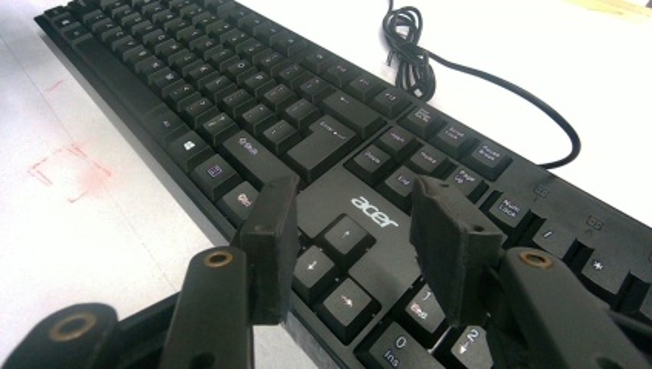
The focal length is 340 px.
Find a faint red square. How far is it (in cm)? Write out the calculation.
Position in the image: (68, 172)
Opposite edges: (55, 191), (83, 154)
Size in the image = sqrt((83 - 55)^2 + (191 - 154)^2) = 46 px
Physical size: about 2.6 cm
Depth = focal length * physical size / size in the image = 340 * 2.6 / 46 = 19.2 cm
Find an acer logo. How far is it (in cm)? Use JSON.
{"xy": [379, 217], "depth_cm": 14.5}
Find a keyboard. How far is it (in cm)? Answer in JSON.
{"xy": [249, 108], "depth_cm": 18.8}
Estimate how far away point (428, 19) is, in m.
0.288
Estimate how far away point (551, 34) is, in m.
0.274
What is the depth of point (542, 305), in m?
0.054
